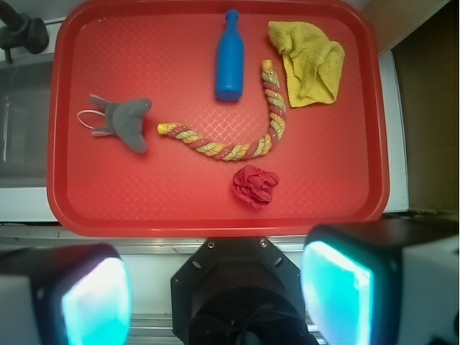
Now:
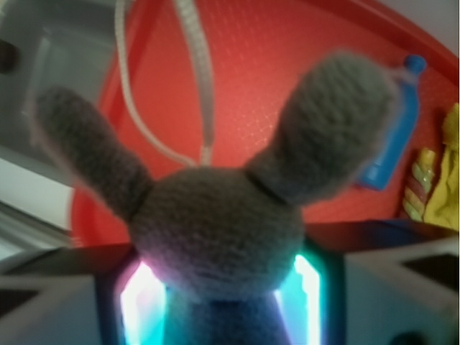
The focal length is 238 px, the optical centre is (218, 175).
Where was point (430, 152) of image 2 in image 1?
[266, 61]
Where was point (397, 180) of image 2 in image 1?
[258, 89]
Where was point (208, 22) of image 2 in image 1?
[103, 48]
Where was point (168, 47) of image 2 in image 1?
[85, 71]
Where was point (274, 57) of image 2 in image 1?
[149, 51]
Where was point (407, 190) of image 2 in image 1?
[266, 90]
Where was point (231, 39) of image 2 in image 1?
[120, 52]
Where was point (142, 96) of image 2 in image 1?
[79, 105]
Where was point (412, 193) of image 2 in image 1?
[269, 90]
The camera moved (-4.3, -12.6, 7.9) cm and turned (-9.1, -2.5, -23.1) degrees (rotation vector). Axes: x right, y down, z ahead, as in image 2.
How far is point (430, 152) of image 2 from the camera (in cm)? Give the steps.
Match in image 1: (266, 61)
Lens distortion: too large to triangulate
Estimated depth ≈ 17.7 cm
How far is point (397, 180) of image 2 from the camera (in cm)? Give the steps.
Match in image 1: (258, 89)
Lens distortion: too large to triangulate
Estimated depth ≈ 19.4 cm
